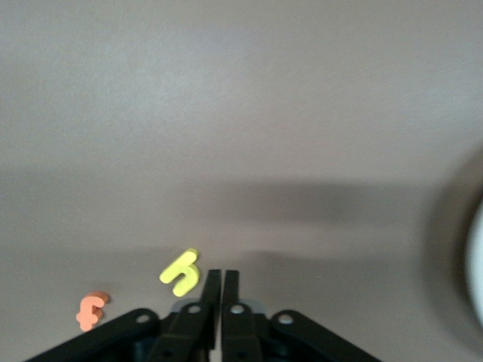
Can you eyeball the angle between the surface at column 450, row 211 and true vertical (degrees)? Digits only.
90
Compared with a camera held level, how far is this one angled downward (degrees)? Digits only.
83
